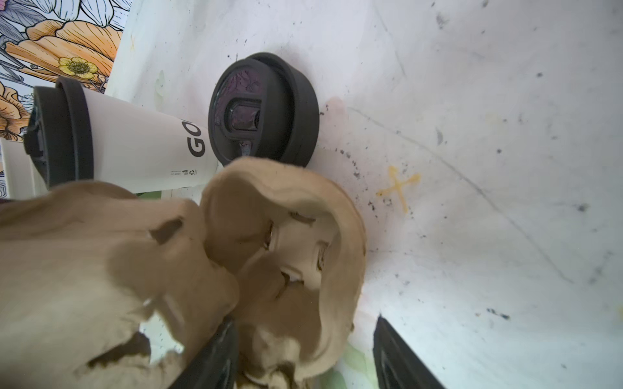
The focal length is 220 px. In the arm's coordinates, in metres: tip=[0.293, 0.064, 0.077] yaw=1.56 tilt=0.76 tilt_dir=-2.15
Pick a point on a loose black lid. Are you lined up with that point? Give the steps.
Loose black lid: at (263, 107)
Spot straight below the gripper: (365, 278)
Offset right in the image ≈ -0.047 m
Offset up in the image ≈ 0.102 m
Image right, in the arm's axes = (cos(yaw), sin(yaw)) = (cos(1.56), sin(1.56)) = (0.011, 1.000)
Image up, in the arm's axes = (-sin(yaw), cos(yaw)) = (-1.000, 0.011)
Move = offset right × image right + offset up × image up = -0.047 × (0.011, 1.000) + 0.102 × (-1.000, 0.011) = (-0.103, -0.046) m
New position = tip + move = (0.293, 0.064) + (-0.103, -0.046) = (0.190, 0.018) m
Length of the move = √((-0.103)² + (-0.046)²) = 0.113 m
Lined up (within 0.02 m)? 0.113 ≥ 0.02, so no
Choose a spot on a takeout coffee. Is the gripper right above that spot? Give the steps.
Takeout coffee: at (135, 145)
Spot straight below the gripper: (365, 278)
Offset right in the image ≈ -0.159 m
Offset up in the image ≈ 0.089 m
Image right, in the arm's axes = (cos(yaw), sin(yaw)) = (cos(1.56), sin(1.56)) = (0.011, 1.000)
Image up, in the arm's axes = (-sin(yaw), cos(yaw)) = (-1.000, 0.011)
Move = offset right × image right + offset up × image up = -0.159 × (0.011, 1.000) + 0.089 × (-1.000, 0.011) = (-0.091, -0.158) m
New position = tip + move = (0.293, 0.064) + (-0.091, -0.158) = (0.202, -0.094) m
Length of the move = √((-0.091)² + (-0.158)²) = 0.182 m
Lined up (within 0.02 m)? 0.182 ≥ 0.02, so no
